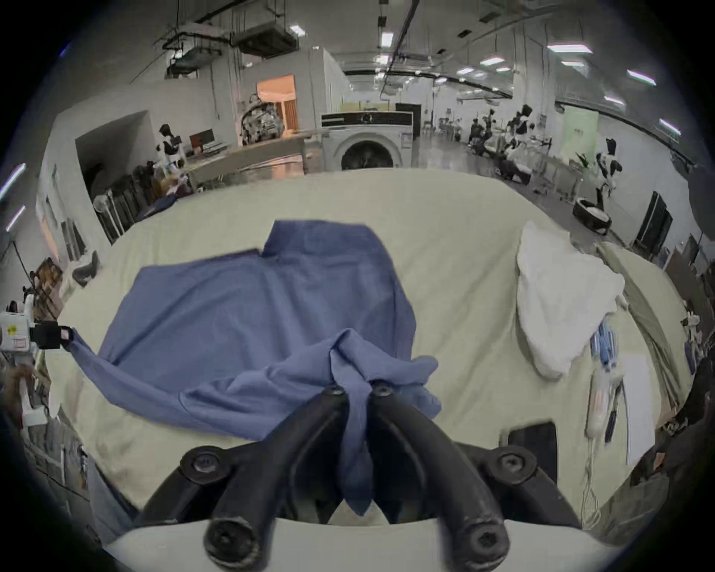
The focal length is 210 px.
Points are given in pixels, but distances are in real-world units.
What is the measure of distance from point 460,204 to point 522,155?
161.39 inches

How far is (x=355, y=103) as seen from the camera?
212.58 inches

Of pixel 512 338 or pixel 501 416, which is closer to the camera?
pixel 501 416

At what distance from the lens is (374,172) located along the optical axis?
0.778 m

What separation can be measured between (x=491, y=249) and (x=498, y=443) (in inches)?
13.93

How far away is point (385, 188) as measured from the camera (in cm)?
61.8

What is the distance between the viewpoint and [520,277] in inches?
12.06

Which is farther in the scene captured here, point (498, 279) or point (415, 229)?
point (415, 229)

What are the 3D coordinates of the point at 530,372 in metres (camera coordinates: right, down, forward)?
(0.225, 0.112, 0.200)

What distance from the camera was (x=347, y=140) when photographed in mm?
1150

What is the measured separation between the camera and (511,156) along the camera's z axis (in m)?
2.690

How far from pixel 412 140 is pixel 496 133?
19.184ft

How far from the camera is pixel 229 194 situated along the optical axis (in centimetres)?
73.9

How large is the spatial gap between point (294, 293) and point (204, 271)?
235mm

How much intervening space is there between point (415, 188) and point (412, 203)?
137mm

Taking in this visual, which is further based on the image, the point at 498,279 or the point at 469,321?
the point at 498,279

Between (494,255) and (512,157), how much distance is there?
4153 mm

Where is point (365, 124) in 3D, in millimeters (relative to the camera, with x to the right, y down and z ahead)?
(53, -1004, 1064)

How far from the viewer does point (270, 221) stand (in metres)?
0.500

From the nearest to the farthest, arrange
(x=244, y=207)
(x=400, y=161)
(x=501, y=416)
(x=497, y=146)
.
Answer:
(x=501, y=416)
(x=244, y=207)
(x=400, y=161)
(x=497, y=146)

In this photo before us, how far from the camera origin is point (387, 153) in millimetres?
1215

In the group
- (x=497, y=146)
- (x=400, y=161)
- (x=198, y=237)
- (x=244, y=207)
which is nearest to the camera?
(x=198, y=237)

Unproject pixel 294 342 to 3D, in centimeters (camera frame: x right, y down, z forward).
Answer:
(-8.0, 7.2, 25.6)
